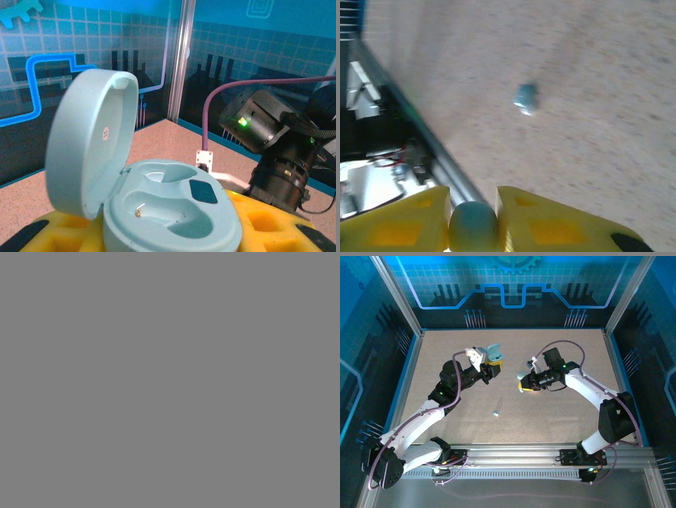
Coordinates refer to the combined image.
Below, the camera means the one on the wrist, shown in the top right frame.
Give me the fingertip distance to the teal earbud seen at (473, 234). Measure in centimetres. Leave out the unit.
1.1
